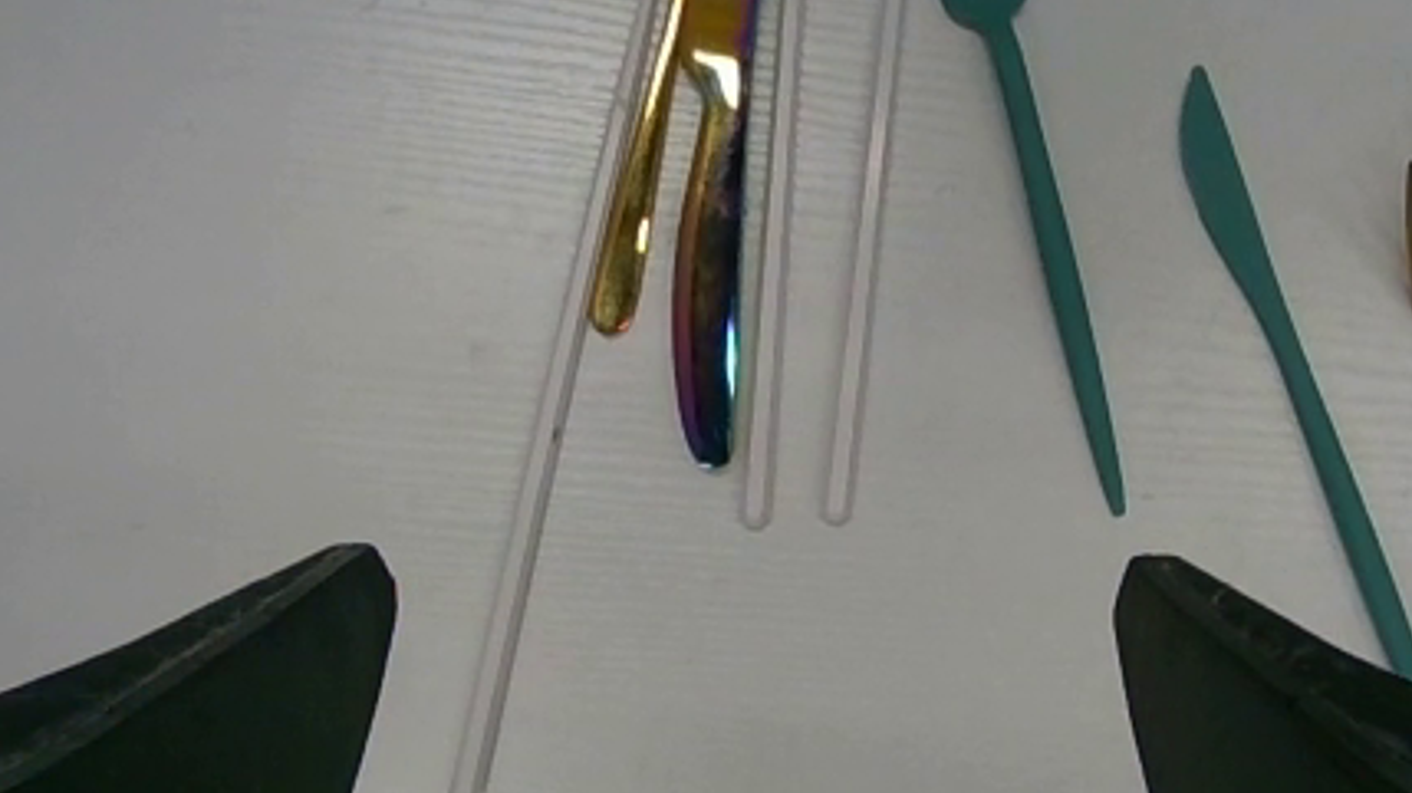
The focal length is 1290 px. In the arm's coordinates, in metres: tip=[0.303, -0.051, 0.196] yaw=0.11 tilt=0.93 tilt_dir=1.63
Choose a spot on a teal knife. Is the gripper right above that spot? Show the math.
Teal knife: at (1295, 366)
Spot straight below the gripper: (734, 529)
Offset right in the image: about 0.144 m
Offset up in the image: about 0.041 m
Image right, in the arm's axes = (cos(yaw), sin(yaw)) = (cos(0.11), sin(0.11)) = (0.994, 0.110)
Image up, in the arm's axes = (-sin(yaw), cos(yaw)) = (-0.110, 0.994)
Move = offset right * image right + offset up * image up = 0.144 * (0.994, 0.110) + 0.041 * (-0.110, 0.994) = (0.139, 0.057) m
Goal = tip + move = (0.303, -0.051) + (0.139, 0.057) = (0.442, 0.006) m
Distance to move = sqrt(0.139^2 + 0.057^2) = 0.150 m
Lined up (within 0.02 m)? 0.150 >= 0.02, so no
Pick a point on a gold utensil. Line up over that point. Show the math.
Gold utensil: at (636, 179)
Spot straight below the gripper: (734, 529)
Offset right in the image: about -0.025 m
Offset up in the image: about 0.088 m
Image right, in the arm's axes = (cos(yaw), sin(yaw)) = (cos(0.11), sin(0.11)) = (0.994, 0.110)
Image up, in the arm's axes = (-sin(yaw), cos(yaw)) = (-0.110, 0.994)
Move = offset right * image right + offset up * image up = -0.025 * (0.994, 0.110) + 0.088 * (-0.110, 0.994) = (-0.035, 0.085) m
Goal = tip + move = (0.303, -0.051) + (-0.035, 0.085) = (0.268, 0.034) m
Distance to move = sqrt((-0.035)^2 + 0.085^2) = 0.092 m
Lined up before the move (within 0.02 m)? 0.092 >= 0.02, so no
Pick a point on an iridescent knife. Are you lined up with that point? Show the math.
Iridescent knife: at (719, 116)
Spot straight below the gripper: (734, 529)
Offset right in the image: about -0.005 m
Offset up in the image: about 0.104 m
Image right, in the arm's axes = (cos(yaw), sin(yaw)) = (cos(0.11), sin(0.11)) = (0.994, 0.110)
Image up, in the arm's axes = (-sin(yaw), cos(yaw)) = (-0.110, 0.994)
Move = offset right * image right + offset up * image up = -0.005 * (0.994, 0.110) + 0.104 * (-0.110, 0.994) = (-0.016, 0.103) m
Goal = tip + move = (0.303, -0.051) + (-0.016, 0.103) = (0.287, 0.052) m
Distance to move = sqrt((-0.016)^2 + 0.103^2) = 0.104 m
Lined up (within 0.02 m)? 0.104 >= 0.02, so no
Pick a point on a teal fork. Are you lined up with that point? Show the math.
Teal fork: at (1031, 153)
Spot straight below the gripper: (734, 529)
Offset right in the image: about 0.075 m
Offset up in the image: about 0.095 m
Image right, in the arm's axes = (cos(yaw), sin(yaw)) = (cos(0.11), sin(0.11)) = (0.994, 0.110)
Image up, in the arm's axes = (-sin(yaw), cos(yaw)) = (-0.110, 0.994)
Move = offset right * image right + offset up * image up = 0.075 * (0.994, 0.110) + 0.095 * (-0.110, 0.994) = (0.064, 0.103) m
Goal = tip + move = (0.303, -0.051) + (0.064, 0.103) = (0.367, 0.052) m
Distance to move = sqrt(0.064^2 + 0.103^2) = 0.121 m
Lined up (within 0.02 m)? 0.121 >= 0.02, so no
